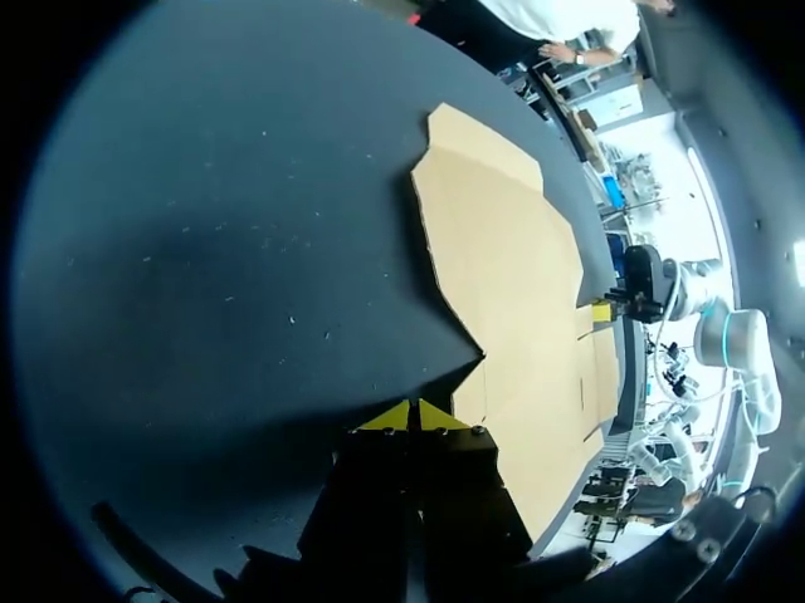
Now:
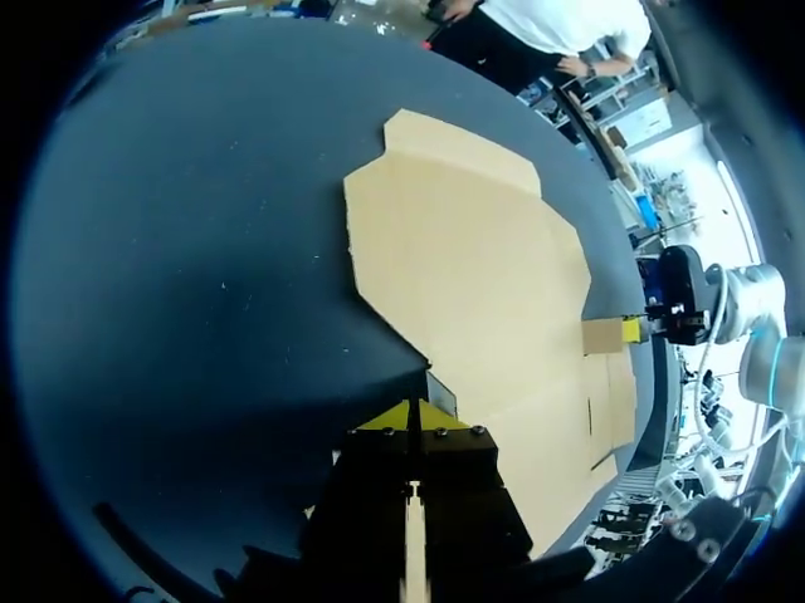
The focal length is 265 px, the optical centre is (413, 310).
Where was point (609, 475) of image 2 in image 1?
[596, 447]
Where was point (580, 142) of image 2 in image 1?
[548, 120]
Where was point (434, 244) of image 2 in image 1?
[478, 245]
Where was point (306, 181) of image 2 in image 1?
[364, 173]
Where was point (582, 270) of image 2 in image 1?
[576, 264]
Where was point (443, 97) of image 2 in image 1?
[460, 88]
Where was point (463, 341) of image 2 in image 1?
[503, 335]
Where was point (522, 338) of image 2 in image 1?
[539, 328]
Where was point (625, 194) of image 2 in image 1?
[594, 175]
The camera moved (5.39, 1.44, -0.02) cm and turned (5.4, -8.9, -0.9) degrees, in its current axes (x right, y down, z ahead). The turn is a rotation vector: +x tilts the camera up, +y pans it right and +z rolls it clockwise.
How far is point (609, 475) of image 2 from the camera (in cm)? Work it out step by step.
Same point in image 1: (596, 447)
Lens distortion: too large to triangulate
Depth by eye ≈ 22.1 cm
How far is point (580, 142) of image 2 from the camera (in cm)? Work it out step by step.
Same point in image 1: (548, 120)
Lens distortion: too large to triangulate
Depth by eye ≈ 240.3 cm
